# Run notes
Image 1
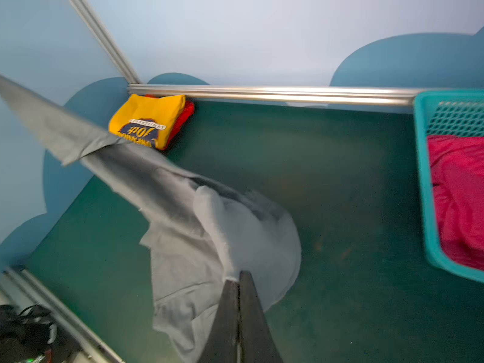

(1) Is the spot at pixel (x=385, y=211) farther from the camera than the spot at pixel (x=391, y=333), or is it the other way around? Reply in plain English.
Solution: In terms of distance to the camera, between the spot at pixel (x=385, y=211) and the spot at pixel (x=391, y=333) the larger belongs to the spot at pixel (x=385, y=211).
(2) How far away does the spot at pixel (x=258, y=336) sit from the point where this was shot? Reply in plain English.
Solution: The spot at pixel (x=258, y=336) lies at roughly 6.3 cm from the camera.
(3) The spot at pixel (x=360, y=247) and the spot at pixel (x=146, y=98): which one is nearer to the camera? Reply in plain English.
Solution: Of the two, the spot at pixel (x=360, y=247) and the spot at pixel (x=146, y=98), the one nearest the camera is the spot at pixel (x=360, y=247).
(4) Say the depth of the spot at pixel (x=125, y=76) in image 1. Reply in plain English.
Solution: The camera sees the spot at pixel (x=125, y=76) in image 1 at a depth of 78.4 cm.
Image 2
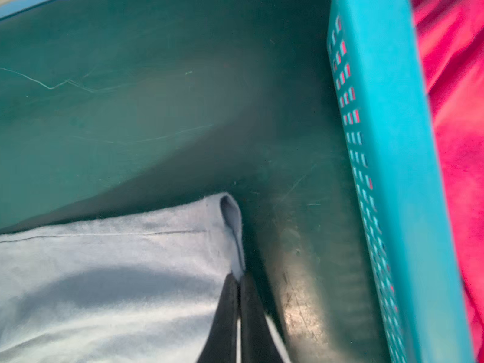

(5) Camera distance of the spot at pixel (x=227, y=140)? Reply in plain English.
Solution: The spot at pixel (x=227, y=140) lies at roughly 14.7 cm from the camera.
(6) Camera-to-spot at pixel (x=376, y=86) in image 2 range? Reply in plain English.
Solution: Measured from the camera, the spot at pixel (x=376, y=86) in image 2 is 6.3 cm away.
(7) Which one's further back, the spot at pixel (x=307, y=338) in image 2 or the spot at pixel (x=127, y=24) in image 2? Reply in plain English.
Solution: Seen from the camera, of the spot at pixel (x=307, y=338) in image 2 and the spot at pixel (x=127, y=24) in image 2 the further one is the spot at pixel (x=307, y=338) in image 2.
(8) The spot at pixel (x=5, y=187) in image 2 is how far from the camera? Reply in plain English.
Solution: The z-distance from the camera to the spot at pixel (x=5, y=187) in image 2 is 16.4 cm.
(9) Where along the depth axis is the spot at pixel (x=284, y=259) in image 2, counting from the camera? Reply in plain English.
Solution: The spot at pixel (x=284, y=259) in image 2 appears at a camera distance of 15.4 cm.
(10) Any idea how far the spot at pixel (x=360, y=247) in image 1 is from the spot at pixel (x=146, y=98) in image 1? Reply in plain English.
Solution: The 3D distance between the spot at pixel (x=360, y=247) in image 1 and the spot at pixel (x=146, y=98) in image 1 comes to 78.5 cm.
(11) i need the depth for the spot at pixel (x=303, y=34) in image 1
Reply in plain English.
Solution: The range from the camera to the spot at pixel (x=303, y=34) in image 1 is 46.9 cm.
